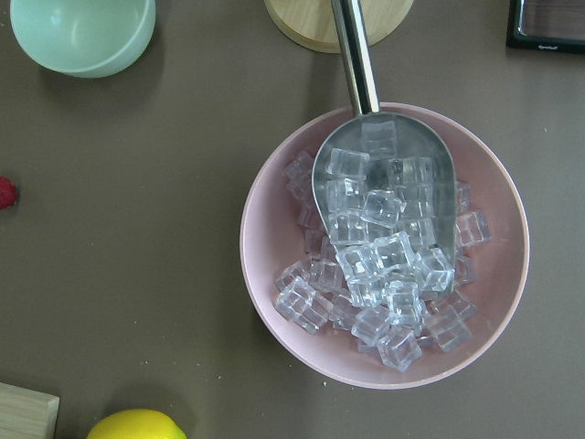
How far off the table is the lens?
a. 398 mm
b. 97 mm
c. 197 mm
a
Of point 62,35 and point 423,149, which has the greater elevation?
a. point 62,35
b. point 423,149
b
